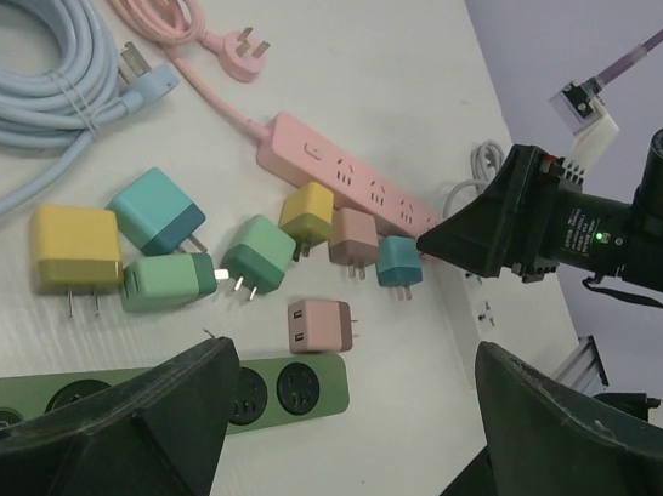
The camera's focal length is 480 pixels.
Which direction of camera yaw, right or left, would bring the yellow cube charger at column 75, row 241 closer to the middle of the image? Left.
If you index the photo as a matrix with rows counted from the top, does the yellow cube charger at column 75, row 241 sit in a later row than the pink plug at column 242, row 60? Yes.
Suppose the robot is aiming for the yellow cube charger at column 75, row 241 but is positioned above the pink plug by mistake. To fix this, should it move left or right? Left.
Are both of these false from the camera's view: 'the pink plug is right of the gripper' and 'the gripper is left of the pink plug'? Yes.
